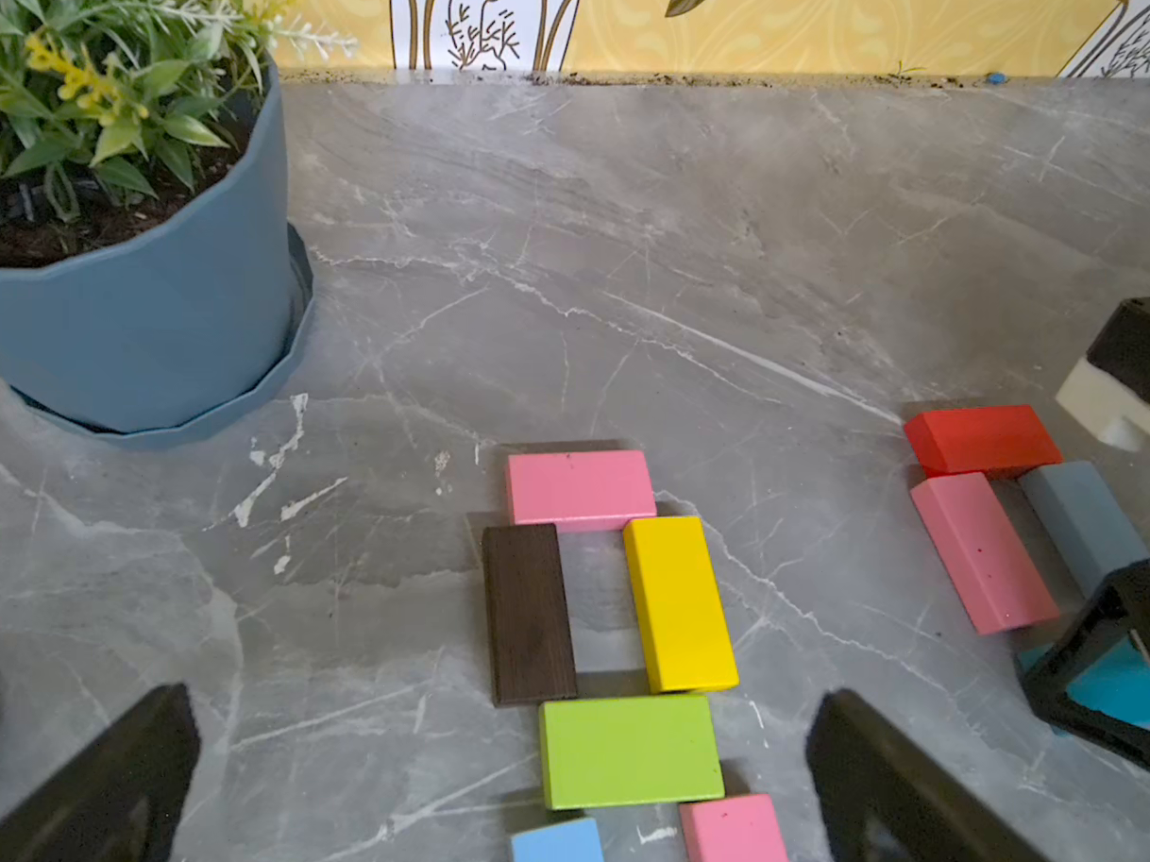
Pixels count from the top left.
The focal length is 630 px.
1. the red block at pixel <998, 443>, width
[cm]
3.2
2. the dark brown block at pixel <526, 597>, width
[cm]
3.0
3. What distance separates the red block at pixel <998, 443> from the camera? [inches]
11.6
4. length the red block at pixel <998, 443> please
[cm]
6.4
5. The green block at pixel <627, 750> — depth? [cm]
21.7
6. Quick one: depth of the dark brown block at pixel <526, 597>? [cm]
23.9
